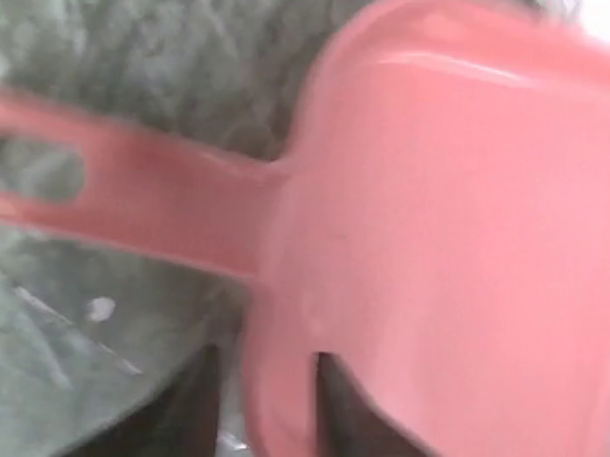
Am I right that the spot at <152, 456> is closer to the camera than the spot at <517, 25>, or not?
yes

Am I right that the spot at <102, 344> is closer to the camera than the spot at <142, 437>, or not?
no

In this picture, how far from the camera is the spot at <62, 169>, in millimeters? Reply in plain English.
That's 176 mm.

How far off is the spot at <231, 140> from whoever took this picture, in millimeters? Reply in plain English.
Its depth is about 191 mm.

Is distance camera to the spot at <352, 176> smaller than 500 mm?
yes

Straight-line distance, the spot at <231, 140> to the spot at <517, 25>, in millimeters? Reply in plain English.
Somewhere around 97 mm.

